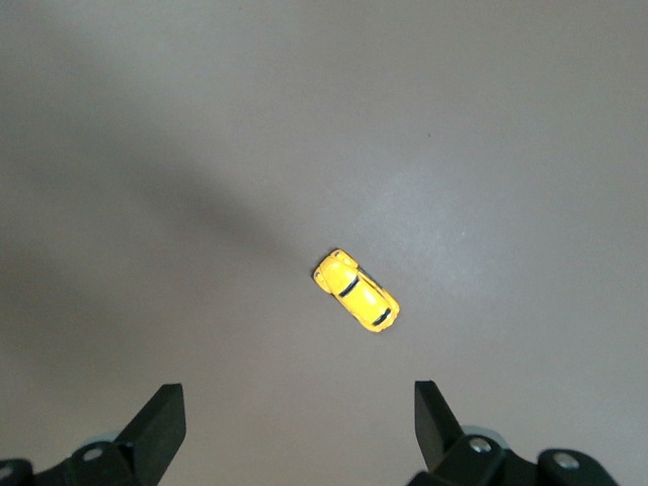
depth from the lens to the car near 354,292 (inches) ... 16.4
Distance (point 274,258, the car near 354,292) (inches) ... 3.9
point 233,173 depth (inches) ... 16.9
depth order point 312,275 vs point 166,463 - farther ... point 312,275
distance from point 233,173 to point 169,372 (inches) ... 9.5
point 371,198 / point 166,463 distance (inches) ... 13.6
